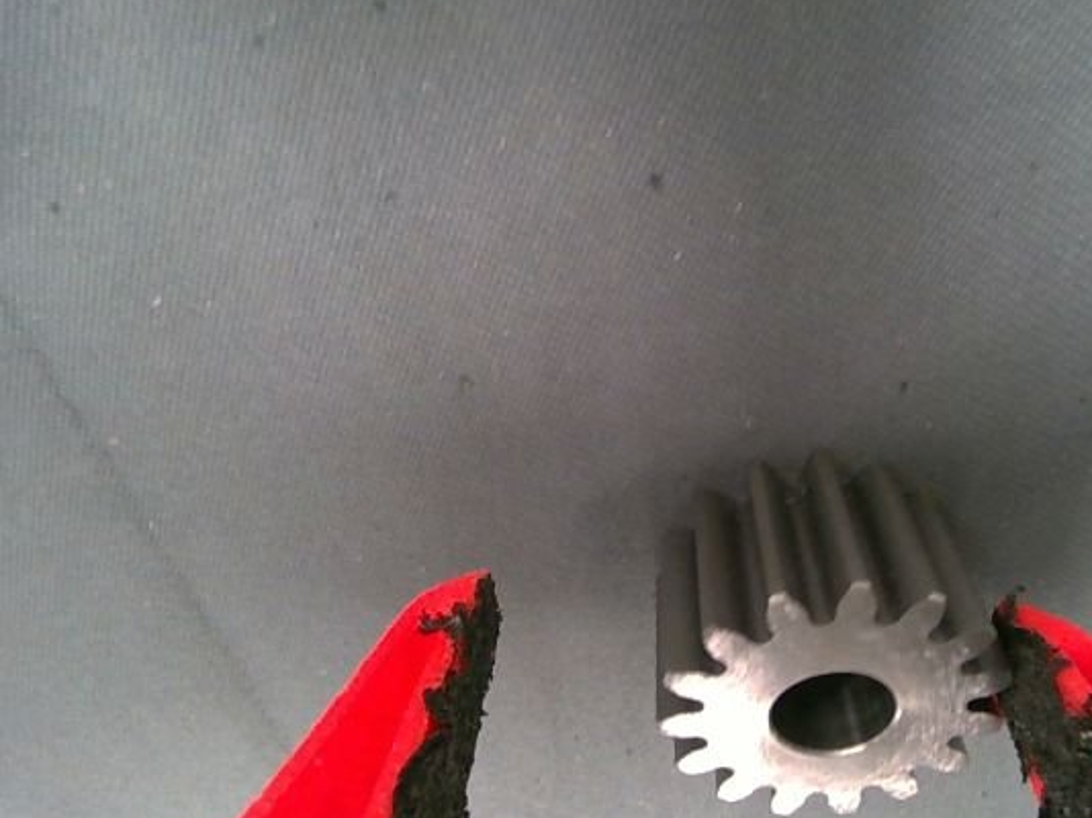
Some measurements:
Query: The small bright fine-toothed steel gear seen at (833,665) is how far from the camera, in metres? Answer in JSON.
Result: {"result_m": 0.088}
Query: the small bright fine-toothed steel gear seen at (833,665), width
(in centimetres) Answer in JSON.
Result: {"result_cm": 3.8}
